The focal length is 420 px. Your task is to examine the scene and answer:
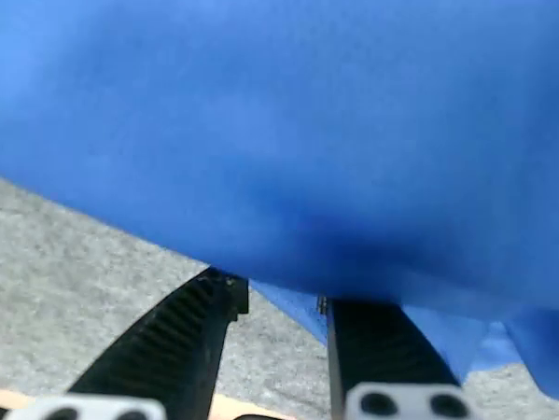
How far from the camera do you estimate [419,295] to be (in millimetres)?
127

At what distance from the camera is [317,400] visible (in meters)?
0.187

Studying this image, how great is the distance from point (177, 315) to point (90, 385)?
26mm

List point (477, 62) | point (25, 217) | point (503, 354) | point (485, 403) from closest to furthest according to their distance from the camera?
point (477, 62) → point (25, 217) → point (503, 354) → point (485, 403)

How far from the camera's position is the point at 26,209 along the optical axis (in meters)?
0.121

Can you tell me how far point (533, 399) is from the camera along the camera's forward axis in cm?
17.8

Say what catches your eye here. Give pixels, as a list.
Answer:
- blue shirt (283, 131)

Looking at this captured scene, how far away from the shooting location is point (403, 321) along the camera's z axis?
10.1cm

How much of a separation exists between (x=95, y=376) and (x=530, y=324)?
0.404 ft

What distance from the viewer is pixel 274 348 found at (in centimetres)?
16.3

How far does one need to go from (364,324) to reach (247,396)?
110 millimetres

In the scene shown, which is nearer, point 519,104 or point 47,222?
point 519,104

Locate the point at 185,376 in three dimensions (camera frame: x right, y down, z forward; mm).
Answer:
(-19, 34, 86)

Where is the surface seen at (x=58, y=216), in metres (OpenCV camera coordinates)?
(-0.064, 0.002, 0.122)

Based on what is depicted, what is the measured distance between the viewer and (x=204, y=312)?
4.15 inches

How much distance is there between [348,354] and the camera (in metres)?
0.090

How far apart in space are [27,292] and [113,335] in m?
0.034

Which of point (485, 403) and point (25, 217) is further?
point (485, 403)
